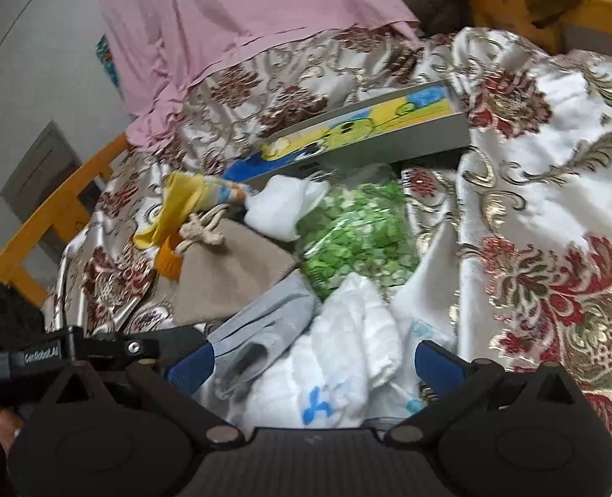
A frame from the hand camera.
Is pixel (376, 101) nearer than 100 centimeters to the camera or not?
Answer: Yes.
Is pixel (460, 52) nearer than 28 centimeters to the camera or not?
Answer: No.
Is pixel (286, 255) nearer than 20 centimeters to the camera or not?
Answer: No.
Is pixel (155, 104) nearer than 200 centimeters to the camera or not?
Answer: Yes.
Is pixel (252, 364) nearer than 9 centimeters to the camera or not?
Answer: No.
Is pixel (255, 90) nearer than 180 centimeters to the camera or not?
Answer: Yes.
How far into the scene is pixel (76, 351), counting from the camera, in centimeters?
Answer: About 13.0 centimeters.
